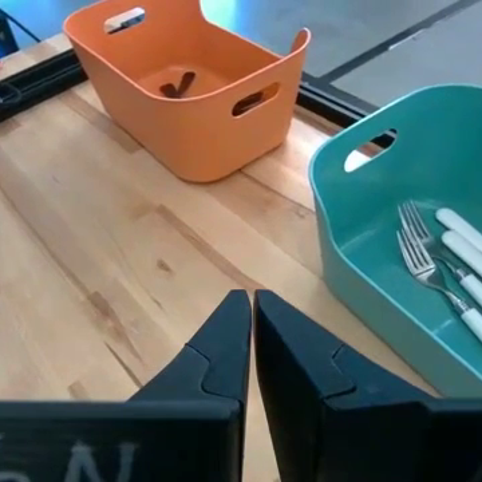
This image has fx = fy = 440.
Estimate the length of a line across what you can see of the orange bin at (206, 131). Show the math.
Physical size ≈ 24.5 cm
Edge pixels: (81, 60), (290, 116)
Apparent size = √((290 - 81)² + (116 - 60)²) = 216 px
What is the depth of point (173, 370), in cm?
6.7
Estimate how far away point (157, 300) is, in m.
0.39
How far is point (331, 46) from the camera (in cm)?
236.2
